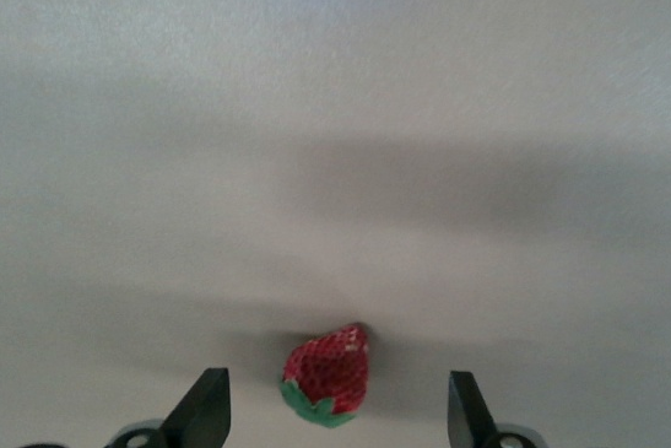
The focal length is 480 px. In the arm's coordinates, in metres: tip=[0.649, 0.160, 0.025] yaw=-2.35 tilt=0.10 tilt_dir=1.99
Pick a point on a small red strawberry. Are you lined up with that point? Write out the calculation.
Small red strawberry: at (325, 372)
Going straight down, the gripper lands at: (342, 386)
Gap right in the image ≈ -0.006 m
Gap up in the image ≈ 0.004 m
Image right, in the arm's axes = (cos(yaw), sin(yaw)) = (cos(-2.35), sin(-2.35)) = (-0.703, -0.711)
Image up, in the arm's axes = (-sin(yaw), cos(yaw)) = (0.711, -0.703)
Move = gap right * image right + gap up * image up = -0.006 * (-0.703, -0.711) + 0.004 * (0.711, -0.703) = (0.007, 0.001) m
Goal = tip + move = (0.649, 0.160) + (0.007, 0.001) = (0.656, 0.161) m
Distance to move = sqrt(0.007^2 + 0.001^2) = 0.007 m
Lined up (within 0.02 m)? 0.007 < 0.02, so yes
